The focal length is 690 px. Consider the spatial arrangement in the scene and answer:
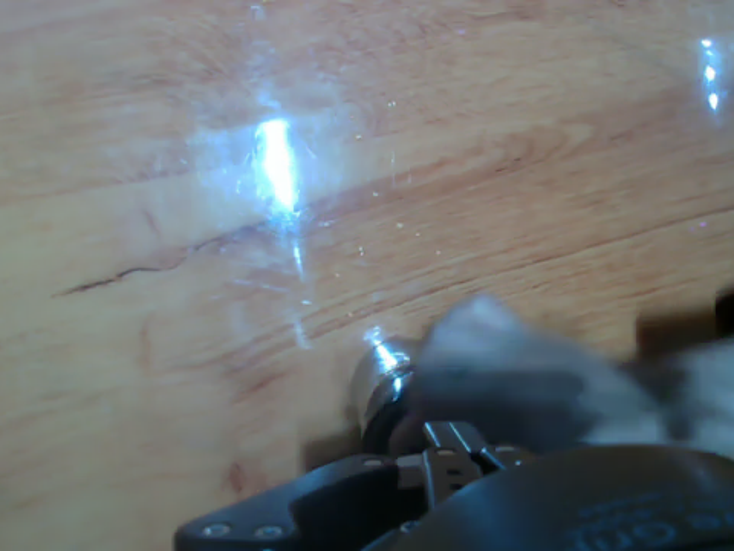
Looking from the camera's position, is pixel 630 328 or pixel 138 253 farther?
pixel 630 328

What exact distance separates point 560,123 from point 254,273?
0.211 meters

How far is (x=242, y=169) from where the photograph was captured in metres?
0.421

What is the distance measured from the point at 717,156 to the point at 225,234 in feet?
1.021

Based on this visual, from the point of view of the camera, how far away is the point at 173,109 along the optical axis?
41.6 centimetres

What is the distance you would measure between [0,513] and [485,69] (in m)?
0.402

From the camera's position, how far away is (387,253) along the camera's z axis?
430 mm

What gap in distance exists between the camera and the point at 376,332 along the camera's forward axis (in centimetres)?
43.1

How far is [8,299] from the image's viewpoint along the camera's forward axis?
41.0 centimetres

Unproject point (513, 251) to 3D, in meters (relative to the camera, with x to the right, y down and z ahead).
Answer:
(0.091, -0.015, 0.437)

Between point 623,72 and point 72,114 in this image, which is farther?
point 623,72

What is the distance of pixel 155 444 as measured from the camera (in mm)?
420

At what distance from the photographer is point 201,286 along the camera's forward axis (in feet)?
1.378

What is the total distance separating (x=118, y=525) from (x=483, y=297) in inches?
10.46

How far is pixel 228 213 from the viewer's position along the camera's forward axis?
1.380ft

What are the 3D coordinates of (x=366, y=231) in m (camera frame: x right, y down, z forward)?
(-0.001, -0.027, 0.428)

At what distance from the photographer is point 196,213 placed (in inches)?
16.49

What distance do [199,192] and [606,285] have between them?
0.852 ft

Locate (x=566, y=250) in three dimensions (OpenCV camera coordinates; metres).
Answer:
(0.124, -0.016, 0.440)

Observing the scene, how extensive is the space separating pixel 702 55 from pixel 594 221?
0.123 m
